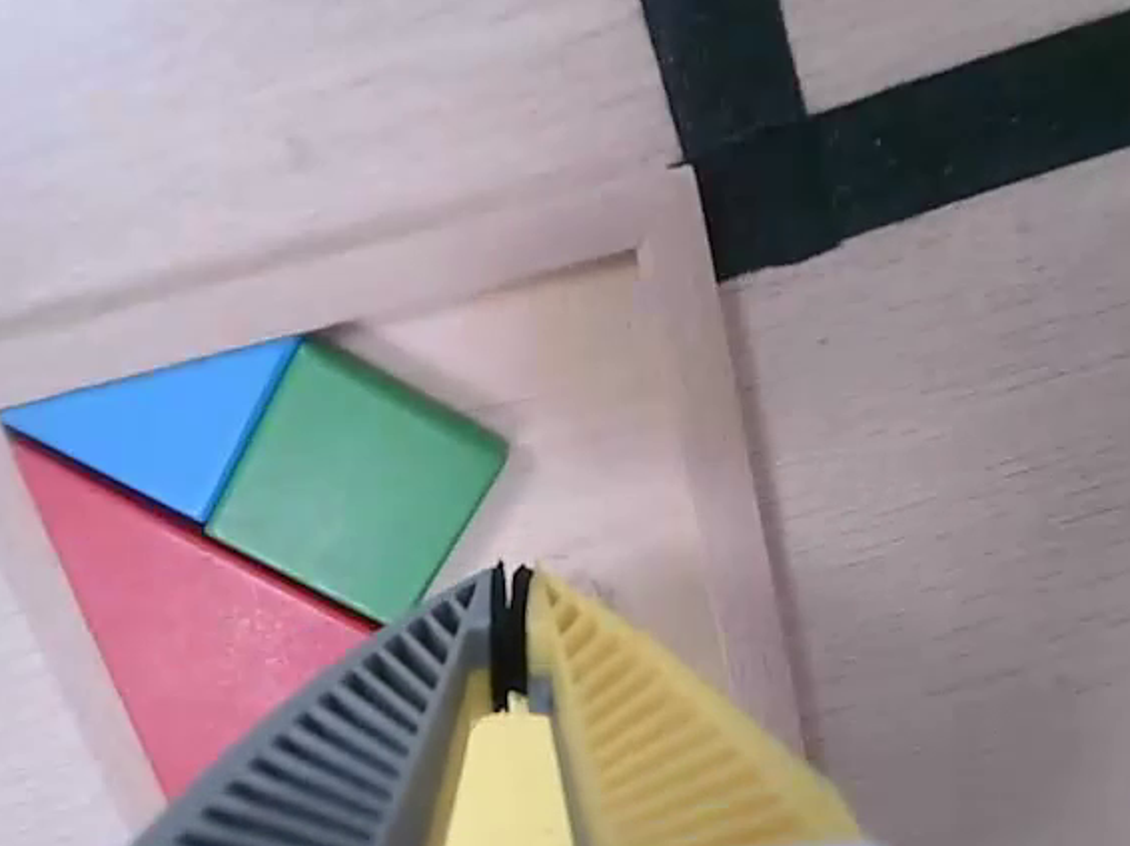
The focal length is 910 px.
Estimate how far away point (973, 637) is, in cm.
16.1
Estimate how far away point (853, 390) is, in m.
0.146
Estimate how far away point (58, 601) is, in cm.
15.9
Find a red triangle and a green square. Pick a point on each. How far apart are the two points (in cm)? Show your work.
Red triangle: pixel (206, 637), depth ~ 15.4 cm
Green square: pixel (358, 483), depth ~ 14.6 cm
Difference in the image plane ~ 3.8 cm
Depth difference = 15.4 - 14.6 = 0.8 cm
Distance = sqrt(difference in the image plane**2 + depth difference**2) = sqrt(3.8**2 + 0.8**2) = 3.9 cm
